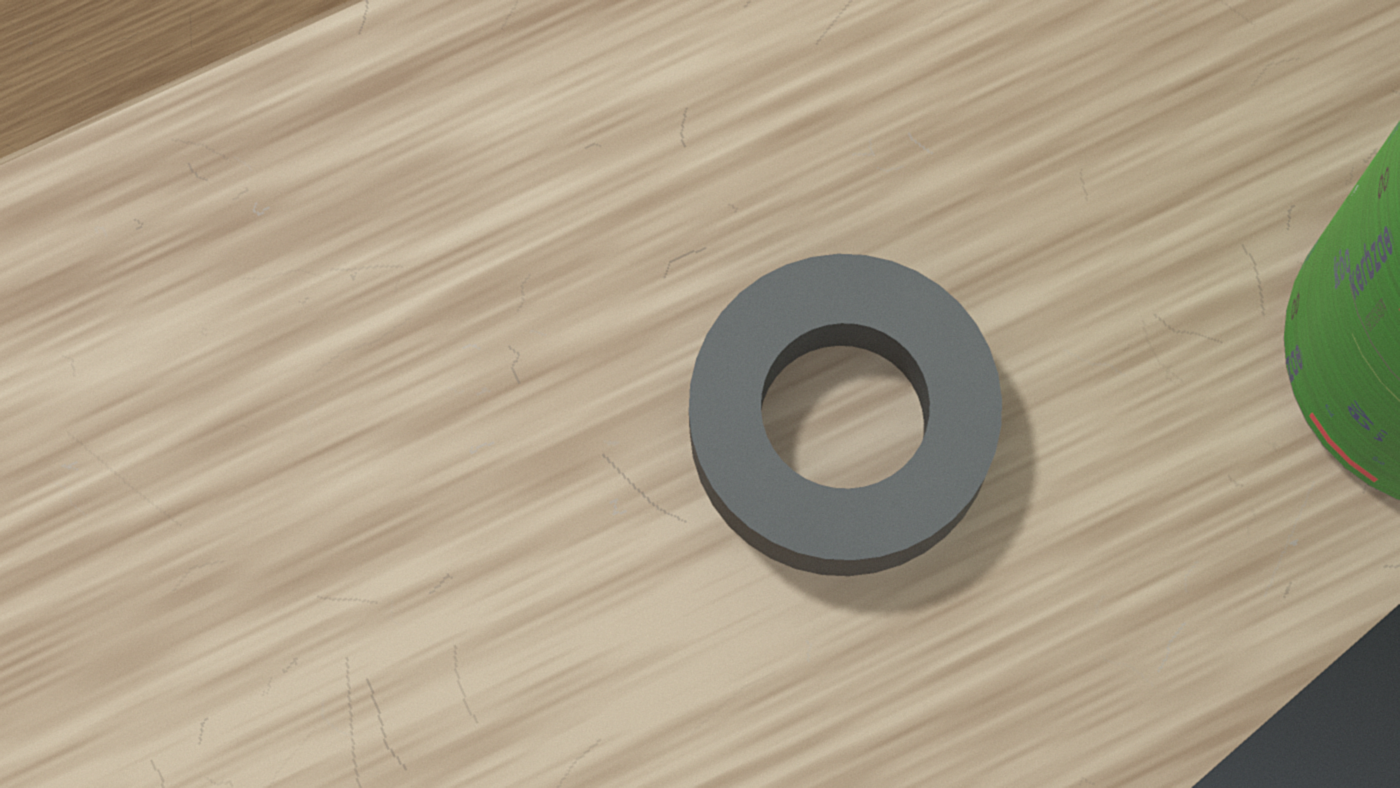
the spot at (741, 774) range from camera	63.0 cm
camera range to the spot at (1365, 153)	65.5 cm
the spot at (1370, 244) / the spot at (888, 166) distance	12.5 cm
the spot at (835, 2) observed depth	66.3 cm
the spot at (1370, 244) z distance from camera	55.8 cm
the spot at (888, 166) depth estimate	65.5 cm
